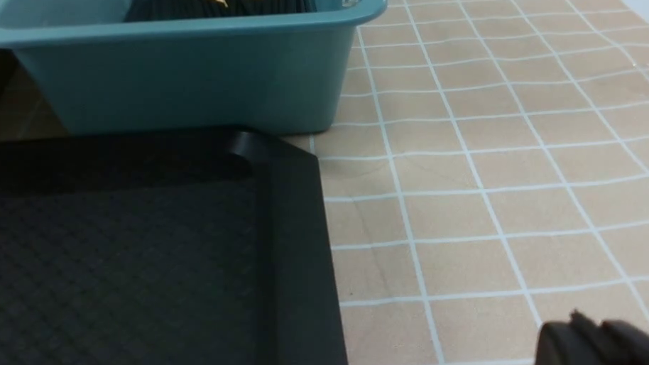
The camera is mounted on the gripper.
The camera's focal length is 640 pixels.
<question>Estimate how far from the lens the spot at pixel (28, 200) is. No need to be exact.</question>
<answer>Approx. 37 cm</answer>
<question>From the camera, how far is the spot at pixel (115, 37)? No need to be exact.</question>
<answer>Approx. 34 cm</answer>
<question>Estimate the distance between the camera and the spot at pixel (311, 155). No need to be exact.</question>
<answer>Approx. 35 cm</answer>
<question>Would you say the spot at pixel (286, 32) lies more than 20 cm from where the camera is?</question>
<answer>Yes</answer>
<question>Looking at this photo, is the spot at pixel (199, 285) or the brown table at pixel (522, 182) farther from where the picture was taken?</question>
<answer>The brown table at pixel (522, 182)</answer>
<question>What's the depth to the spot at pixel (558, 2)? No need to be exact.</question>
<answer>Approx. 58 cm</answer>
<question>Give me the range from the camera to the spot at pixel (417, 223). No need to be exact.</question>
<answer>Approx. 35 cm</answer>
